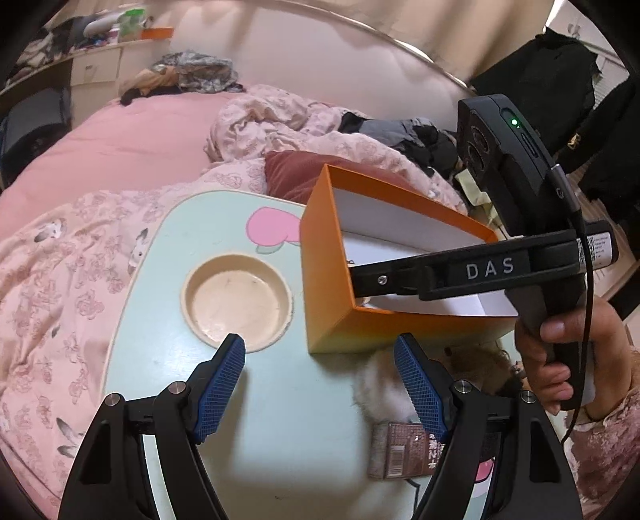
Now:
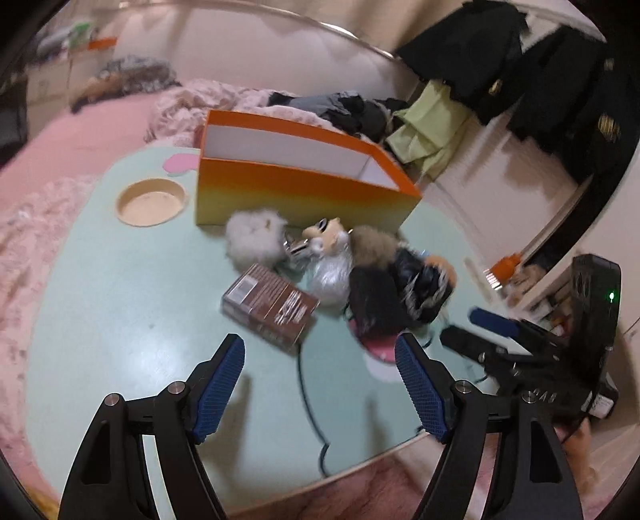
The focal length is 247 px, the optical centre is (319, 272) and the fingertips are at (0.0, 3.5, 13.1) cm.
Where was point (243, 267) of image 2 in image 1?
[376, 421]
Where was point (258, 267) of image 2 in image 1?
[399, 428]
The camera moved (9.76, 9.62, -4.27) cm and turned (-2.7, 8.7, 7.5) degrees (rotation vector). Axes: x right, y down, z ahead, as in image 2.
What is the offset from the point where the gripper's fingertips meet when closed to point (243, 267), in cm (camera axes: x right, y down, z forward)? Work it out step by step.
Same point in image 1: (376, 421)
Lens distortion: too large to triangulate
Depth by eye ≈ 18.4 cm
Right of the camera ≈ -5.9 cm
Down from the camera ≈ -0.4 cm
From the fingertips = (right, down, depth) − fingertips = (-5.9, -0.4, 18.4) − (0.0, 3.5, 13.1) = (-5.9, -3.9, 5.3) cm
Between the fingers? no
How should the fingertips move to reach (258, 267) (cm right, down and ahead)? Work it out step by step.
Same point in image 1: (399, 428)
Lens distortion: too large to triangulate
Depth by eye ≈ 17.2 cm
Right of the camera ≈ -4.4 cm
Down from the camera ≈ -0.3 cm
From the fingertips = (right, down, depth) − fingertips = (-4.4, -0.3, 17.2) − (0.0, 3.5, 13.1) = (-4.4, -3.8, 4.1) cm
Between the fingers? no
